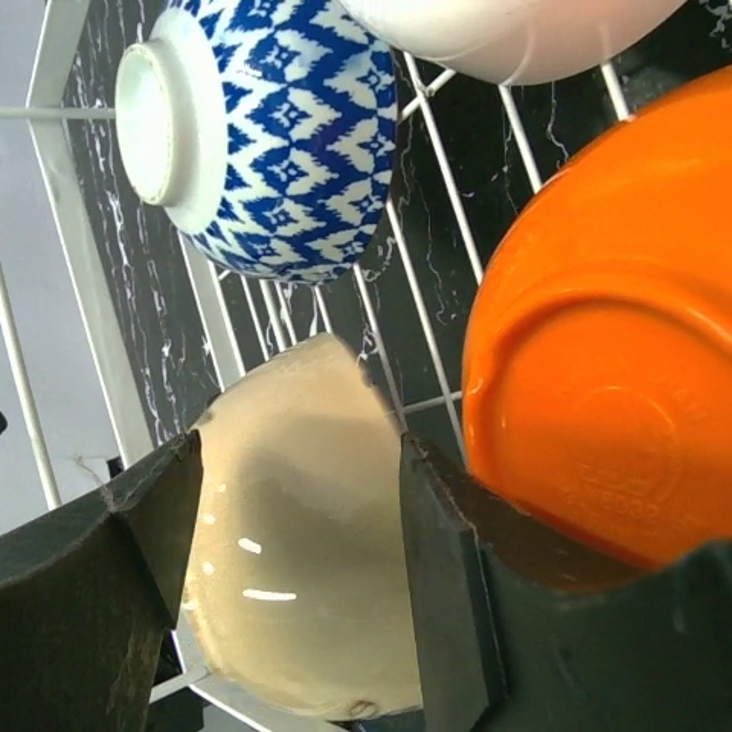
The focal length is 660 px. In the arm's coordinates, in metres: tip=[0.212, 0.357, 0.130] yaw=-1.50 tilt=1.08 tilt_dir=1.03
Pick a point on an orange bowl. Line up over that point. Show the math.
Orange bowl: pixel (722, 342)
Going straight down, the gripper lands at: (371, 429)
Gap right in the picture ≈ 0.079 m
Gap up in the picture ≈ 0.044 m
Picture right, in the arm's axes = (cos(yaw), sin(yaw)) = (cos(-1.50), sin(-1.50)) = (0.071, -0.997)
Picture up, in the arm's axes = (-sin(yaw), cos(yaw)) = (0.997, 0.071)
Move = gap right × picture right + gap up × picture up = 0.079 × (0.071, -0.997) + 0.044 × (0.997, 0.071) = (0.049, -0.076) m
Goal = tip + move = (0.212, 0.357) + (0.049, -0.076) = (0.261, 0.281) m
Length of the move = √(0.049² + (-0.076)²) = 0.090 m
Lined up before the move (within 0.02 m)? 0.090 ≥ 0.02, so no
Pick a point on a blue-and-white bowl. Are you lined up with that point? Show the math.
Blue-and-white bowl: pixel (255, 98)
Going straight down, the gripper lands at: (371, 429)
Gap right in the picture ≈ -0.062 m
Gap up in the picture ≈ 0.078 m
Picture right, in the arm's axes = (cos(yaw), sin(yaw)) = (cos(-1.50), sin(-1.50)) = (0.071, -0.997)
Picture up, in the arm's axes = (-sin(yaw), cos(yaw)) = (0.997, 0.071)
Move = gap right × picture right + gap up × picture up = -0.062 × (0.071, -0.997) + 0.078 × (0.997, 0.071) = (0.073, 0.067) m
Goal = tip + move = (0.212, 0.357) + (0.073, 0.067) = (0.285, 0.424) m
Length of the move = √(0.073² + 0.067²) = 0.099 m
Lined up (within 0.02 m)? 0.099 ≥ 0.02, so no
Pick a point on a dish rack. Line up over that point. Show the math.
Dish rack: pixel (260, 316)
Going straight down, the gripper lands at: (371, 429)
Gap right in the picture ≈ -0.217 m
Gap up in the picture ≈ -0.031 m, ignoring height (the point only appears above the landing spot because of the viewpoint)
Picture right, in the arm's axes = (cos(yaw), sin(yaw)) = (cos(-1.50), sin(-1.50)) = (0.071, -0.997)
Picture up, in the arm's axes = (-sin(yaw), cos(yaw)) = (0.997, 0.071)
Move = gap right × picture right + gap up × picture up = -0.217 × (0.071, -0.997) + (-0.031) × (0.997, 0.071) = (-0.046, 0.214) m
Goal = tip + move = (0.212, 0.357) + (-0.046, 0.214) = (0.166, 0.571) m
Length of the move = √((-0.046)² + 0.214²) = 0.219 m
Lined up before the move (within 0.02 m)? 0.219 ≥ 0.02, so no
